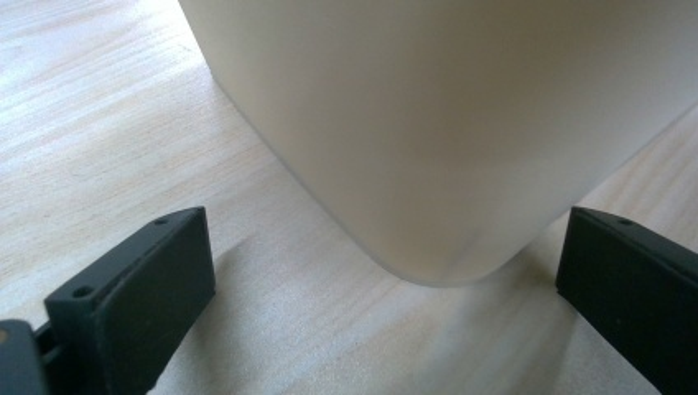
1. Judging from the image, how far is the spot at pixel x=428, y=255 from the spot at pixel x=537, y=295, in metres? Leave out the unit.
0.039
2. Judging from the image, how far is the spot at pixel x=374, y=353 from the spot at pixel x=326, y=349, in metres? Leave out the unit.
0.012
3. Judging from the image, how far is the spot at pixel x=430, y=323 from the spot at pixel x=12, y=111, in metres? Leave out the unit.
0.163
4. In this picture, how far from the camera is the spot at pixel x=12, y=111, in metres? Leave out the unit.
0.130
